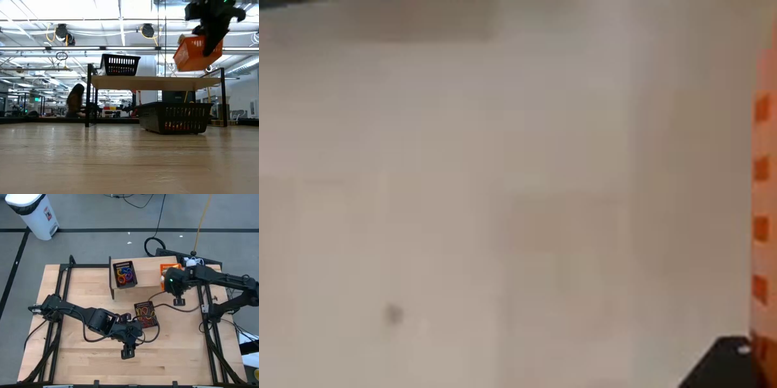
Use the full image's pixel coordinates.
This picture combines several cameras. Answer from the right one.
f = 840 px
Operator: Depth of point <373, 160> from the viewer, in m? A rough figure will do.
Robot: 0.29 metres
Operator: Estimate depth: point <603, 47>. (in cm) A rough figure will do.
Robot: 29 centimetres
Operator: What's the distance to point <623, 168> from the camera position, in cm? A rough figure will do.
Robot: 29 centimetres
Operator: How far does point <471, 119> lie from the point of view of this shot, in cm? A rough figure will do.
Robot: 29 centimetres
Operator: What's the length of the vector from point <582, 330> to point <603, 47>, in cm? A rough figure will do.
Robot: 10 centimetres
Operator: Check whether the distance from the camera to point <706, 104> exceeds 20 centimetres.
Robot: yep
